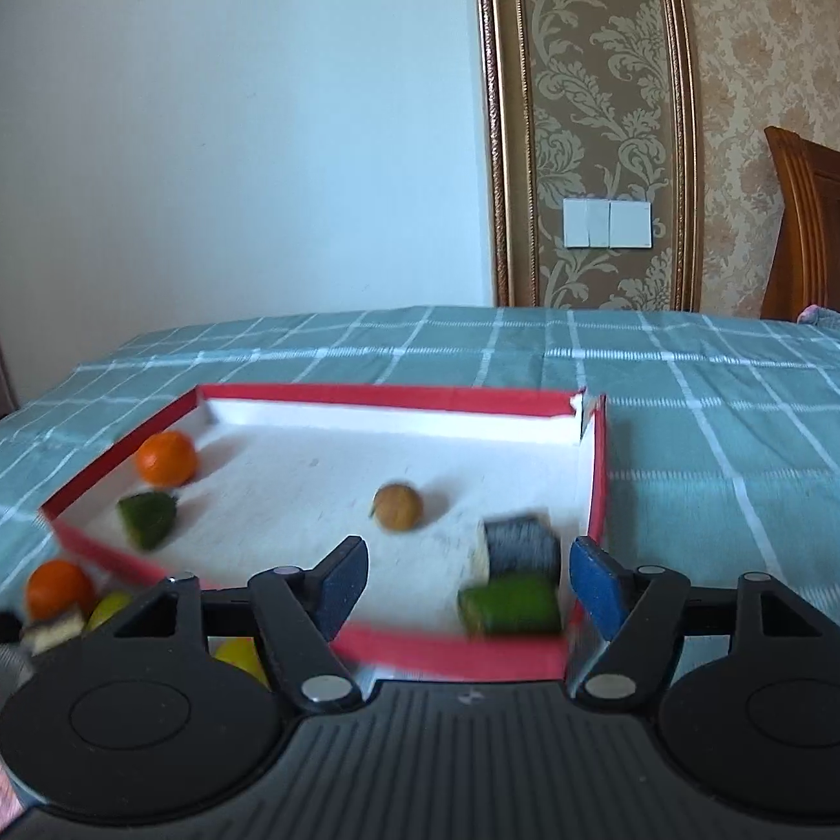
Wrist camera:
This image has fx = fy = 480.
Prompt: Which direction, left or right, should a viewer glance to move from the orange at column 167, row 459 over to the small brown fruit at column 397, row 508 in this picture?
Options: right | left
Response: right

Prompt: In standard pixel coordinates, does the orange at column 167, row 459 have a smaller x-coordinate than the small brown fruit at column 397, row 508?
Options: yes | no
Response: yes

